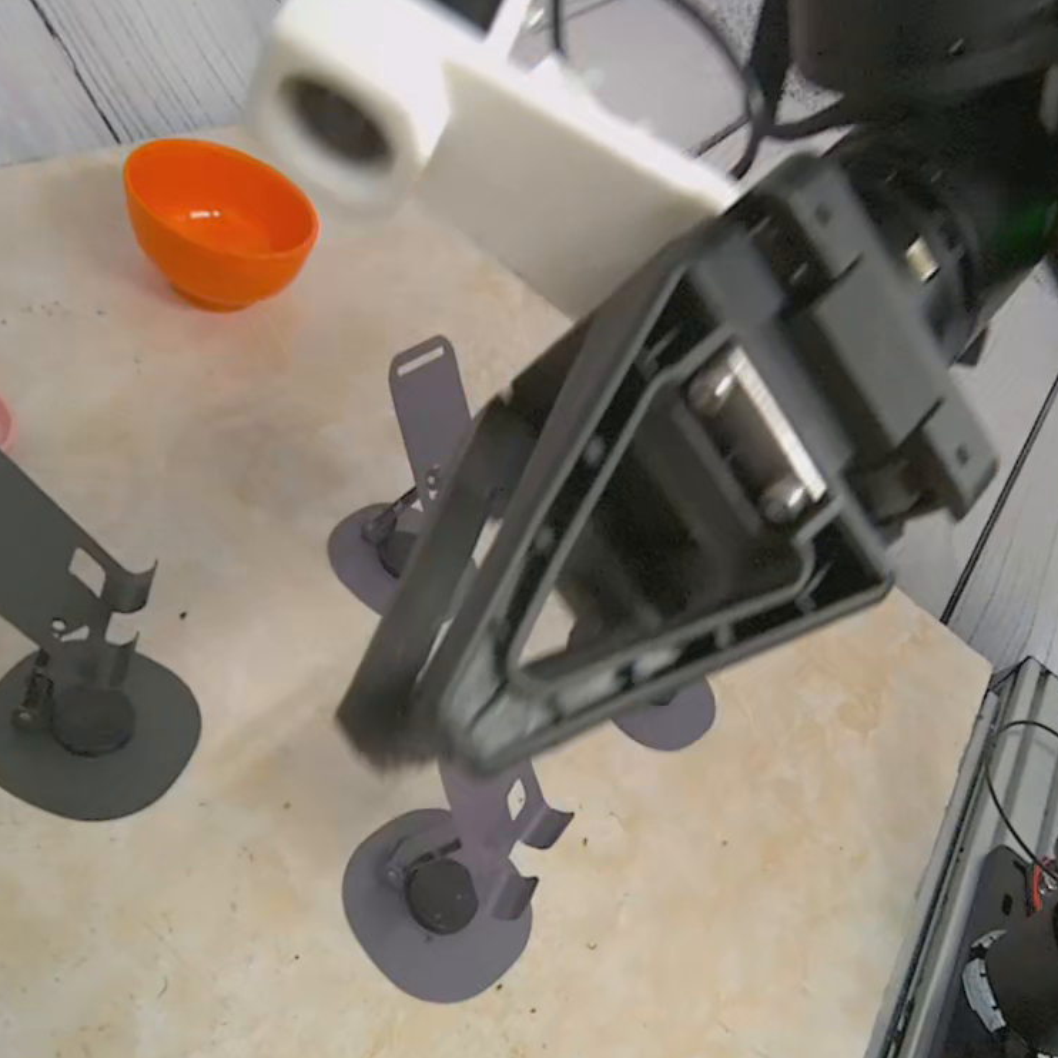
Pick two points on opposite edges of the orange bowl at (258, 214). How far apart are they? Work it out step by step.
Physical span ≈ 11.4 cm
Edges: (144, 144), (285, 286)
Span in pixels = √((285 − 144)² + (286 − 144)²) = 200 px
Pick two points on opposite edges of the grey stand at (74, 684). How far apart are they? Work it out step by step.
Physical span ≈ 13.5 cm
Edges: (19, 467), (109, 818)
Span in pixels = √((109 − 19)² + (818 − 467)²) = 362 px
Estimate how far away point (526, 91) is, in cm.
16.0
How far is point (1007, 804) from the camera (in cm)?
61.5
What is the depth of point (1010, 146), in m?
0.205
